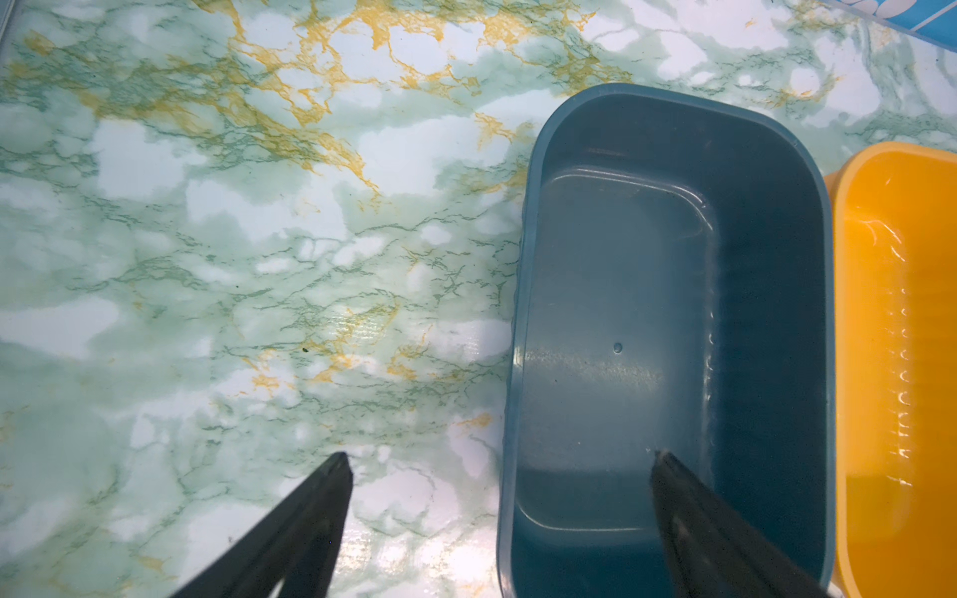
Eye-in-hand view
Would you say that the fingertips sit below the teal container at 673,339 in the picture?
Yes.

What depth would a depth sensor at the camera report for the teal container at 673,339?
224 mm.

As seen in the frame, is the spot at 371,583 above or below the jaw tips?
Below.

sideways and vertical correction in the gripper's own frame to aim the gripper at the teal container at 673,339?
119 mm to the right, then 47 mm down.

